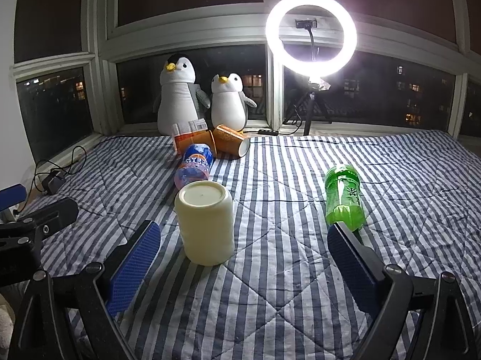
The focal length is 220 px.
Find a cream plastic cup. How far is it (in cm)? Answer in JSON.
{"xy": [203, 204], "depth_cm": 24.5}
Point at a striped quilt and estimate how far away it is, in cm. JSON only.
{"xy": [276, 310], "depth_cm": 20.5}
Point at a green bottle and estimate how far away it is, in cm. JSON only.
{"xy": [341, 180], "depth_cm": 33.9}
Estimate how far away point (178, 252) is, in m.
0.289
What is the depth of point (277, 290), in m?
0.228
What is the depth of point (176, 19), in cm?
63.2
